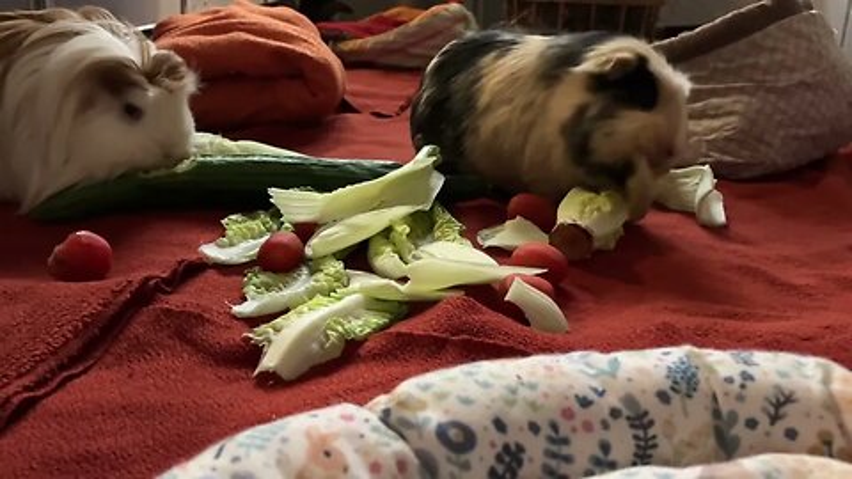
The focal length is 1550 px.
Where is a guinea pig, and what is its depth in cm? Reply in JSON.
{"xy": [556, 112], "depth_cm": 117.9}
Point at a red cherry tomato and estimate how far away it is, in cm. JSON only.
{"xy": [80, 258], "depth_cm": 100.9}
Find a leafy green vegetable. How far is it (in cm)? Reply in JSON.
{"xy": [366, 192], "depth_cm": 111.9}
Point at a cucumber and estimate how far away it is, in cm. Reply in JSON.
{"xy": [226, 185], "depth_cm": 116.2}
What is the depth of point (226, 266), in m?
1.05
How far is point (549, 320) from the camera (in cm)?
97.2
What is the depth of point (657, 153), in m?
1.18
